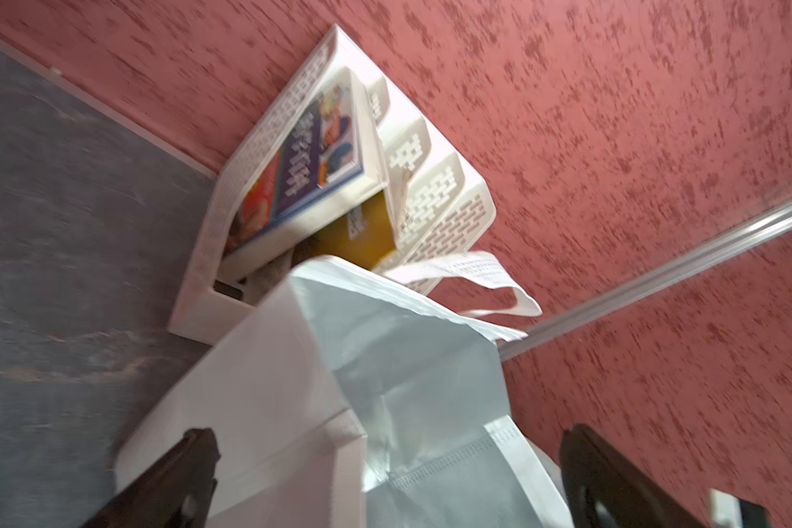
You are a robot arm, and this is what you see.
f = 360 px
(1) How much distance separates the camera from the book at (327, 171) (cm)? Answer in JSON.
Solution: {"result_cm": 36.0}
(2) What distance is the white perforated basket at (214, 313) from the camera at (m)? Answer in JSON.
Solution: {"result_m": 0.361}
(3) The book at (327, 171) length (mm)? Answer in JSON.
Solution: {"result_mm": 230}
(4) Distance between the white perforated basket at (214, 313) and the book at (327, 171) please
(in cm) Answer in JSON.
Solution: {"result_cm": 17.6}
